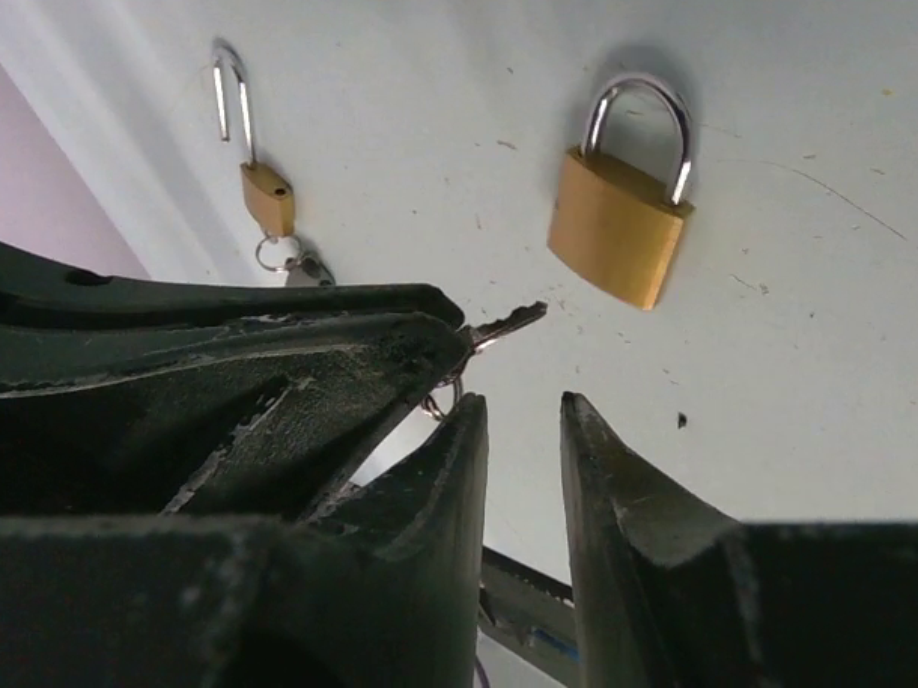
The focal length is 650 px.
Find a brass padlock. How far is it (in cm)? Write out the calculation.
Pixel: (622, 214)
Edge pixels: (590, 282), (668, 86)
Apparent size = sqrt((668 - 590)^2 + (282 - 86)^2) = 211 px
Real size: about 5.5 cm
Distance = focal length * real size / apparent size = 650 * 5.5 / 211 = 16.9 cm
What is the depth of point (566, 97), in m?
0.166
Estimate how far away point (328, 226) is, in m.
0.299
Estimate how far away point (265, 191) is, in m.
0.297
